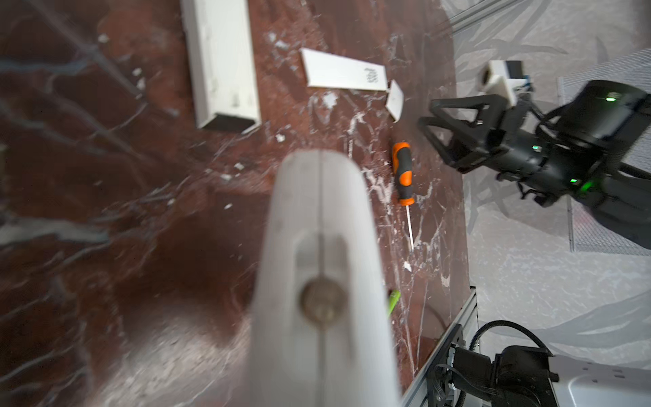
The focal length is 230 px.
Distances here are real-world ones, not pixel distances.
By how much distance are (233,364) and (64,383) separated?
2.90 inches

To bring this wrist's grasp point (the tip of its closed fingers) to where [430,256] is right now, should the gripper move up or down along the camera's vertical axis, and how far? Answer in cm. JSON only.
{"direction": "down", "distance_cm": 4.0}

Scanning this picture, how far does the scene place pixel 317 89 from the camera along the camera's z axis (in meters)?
0.21

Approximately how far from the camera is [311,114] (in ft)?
0.67

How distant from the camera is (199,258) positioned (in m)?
0.13

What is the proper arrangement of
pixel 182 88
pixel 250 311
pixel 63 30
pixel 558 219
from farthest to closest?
pixel 558 219 → pixel 250 311 → pixel 182 88 → pixel 63 30

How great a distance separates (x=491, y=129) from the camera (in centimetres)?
27.6

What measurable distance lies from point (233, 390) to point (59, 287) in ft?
0.34

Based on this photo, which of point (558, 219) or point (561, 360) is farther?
point (558, 219)

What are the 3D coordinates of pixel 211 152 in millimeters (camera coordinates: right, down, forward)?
(-68, -29, 139)

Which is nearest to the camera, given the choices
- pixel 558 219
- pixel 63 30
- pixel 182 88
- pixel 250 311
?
pixel 63 30

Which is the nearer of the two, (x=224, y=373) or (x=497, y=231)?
(x=224, y=373)

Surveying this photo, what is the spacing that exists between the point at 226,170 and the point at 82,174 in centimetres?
6.3

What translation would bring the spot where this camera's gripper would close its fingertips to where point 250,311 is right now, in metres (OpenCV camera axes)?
(-0.048, 0.016, 0.056)

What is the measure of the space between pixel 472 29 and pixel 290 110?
77.4 cm

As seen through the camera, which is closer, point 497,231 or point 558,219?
point 558,219

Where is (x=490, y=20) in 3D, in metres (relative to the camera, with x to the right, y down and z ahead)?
(0.464, -0.475, 0.635)

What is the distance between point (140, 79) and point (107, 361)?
124 millimetres

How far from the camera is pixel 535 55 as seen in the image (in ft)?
1.90

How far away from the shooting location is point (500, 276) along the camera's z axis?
628 mm

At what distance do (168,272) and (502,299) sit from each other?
795mm

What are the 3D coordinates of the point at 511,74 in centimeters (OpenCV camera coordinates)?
(25.3, -16.2, 30.7)

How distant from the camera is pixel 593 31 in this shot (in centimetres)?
51.4

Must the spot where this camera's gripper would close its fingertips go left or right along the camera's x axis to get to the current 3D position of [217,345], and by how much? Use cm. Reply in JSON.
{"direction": "left", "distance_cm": 6.2}

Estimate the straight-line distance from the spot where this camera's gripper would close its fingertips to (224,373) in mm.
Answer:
85

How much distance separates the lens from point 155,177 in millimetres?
117

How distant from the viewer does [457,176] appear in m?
0.60
